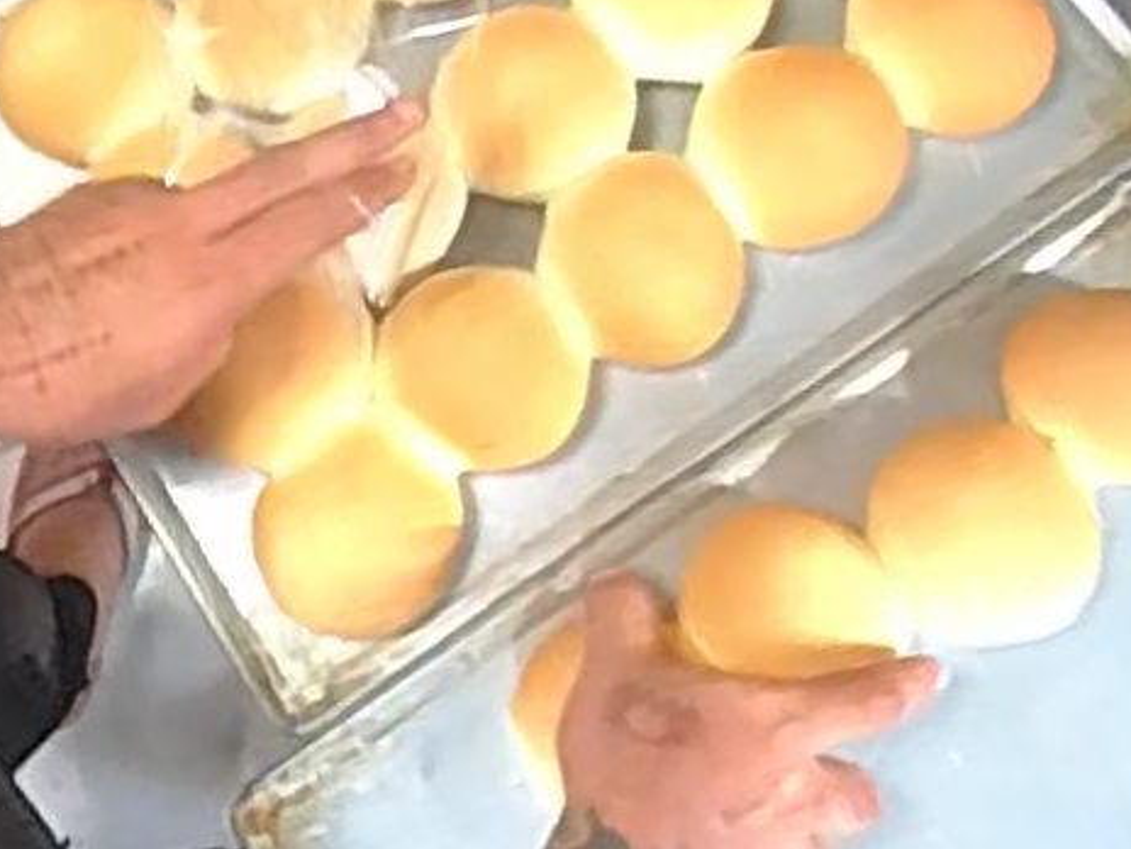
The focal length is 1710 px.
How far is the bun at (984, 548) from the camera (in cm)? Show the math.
Edge pixels: (864, 534), (1103, 534)
Physical size ≈ 9.1 cm
Size in pixels = 1103 − 864 = 239 px
Distance from the camera = focal length × physical size / size in pixels = 1710 × 9.1 / 239 = 65.1 cm
